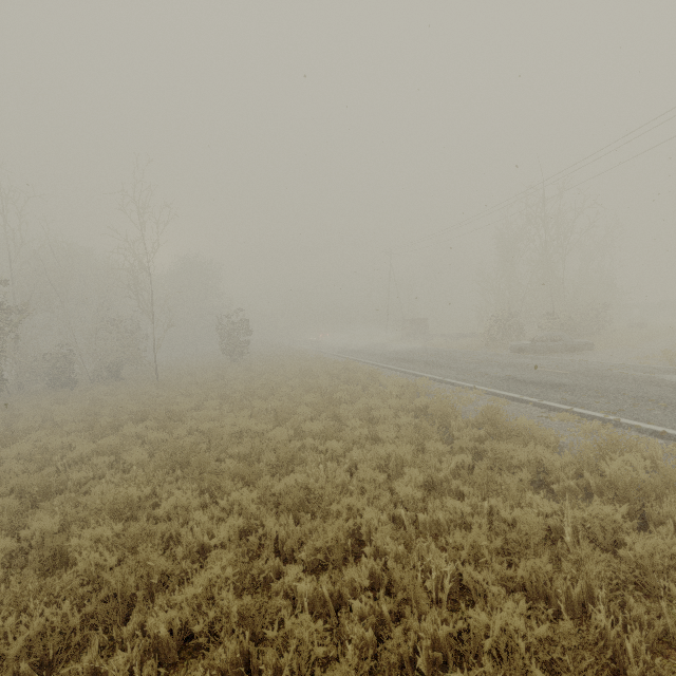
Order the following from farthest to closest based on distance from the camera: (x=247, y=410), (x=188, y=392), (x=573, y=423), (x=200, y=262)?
(x=200, y=262) > (x=188, y=392) > (x=247, y=410) > (x=573, y=423)

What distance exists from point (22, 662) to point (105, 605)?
896mm

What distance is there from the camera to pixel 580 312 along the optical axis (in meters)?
24.7

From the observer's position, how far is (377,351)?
2817 cm

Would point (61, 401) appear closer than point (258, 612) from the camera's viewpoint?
No

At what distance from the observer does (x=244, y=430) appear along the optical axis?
9812 mm

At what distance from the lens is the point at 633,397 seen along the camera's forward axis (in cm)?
933

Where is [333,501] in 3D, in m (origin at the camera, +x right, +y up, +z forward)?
(-0.08, -2.74, 5.68)

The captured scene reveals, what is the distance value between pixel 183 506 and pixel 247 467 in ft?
4.08

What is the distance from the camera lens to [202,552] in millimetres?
4969

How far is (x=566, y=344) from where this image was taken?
19562 mm

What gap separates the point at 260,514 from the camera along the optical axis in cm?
543

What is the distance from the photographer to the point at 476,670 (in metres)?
2.85

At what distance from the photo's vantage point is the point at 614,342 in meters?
22.5

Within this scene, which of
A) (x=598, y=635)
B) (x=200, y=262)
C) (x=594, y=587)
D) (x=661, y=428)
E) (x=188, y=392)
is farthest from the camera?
(x=200, y=262)

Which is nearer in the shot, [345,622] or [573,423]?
[345,622]

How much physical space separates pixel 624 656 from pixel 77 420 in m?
17.0

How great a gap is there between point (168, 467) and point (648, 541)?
8092mm

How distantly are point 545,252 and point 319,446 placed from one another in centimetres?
2408

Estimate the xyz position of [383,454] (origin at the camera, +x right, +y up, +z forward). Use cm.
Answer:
(94, -240, 695)

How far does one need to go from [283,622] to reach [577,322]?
89.5 ft
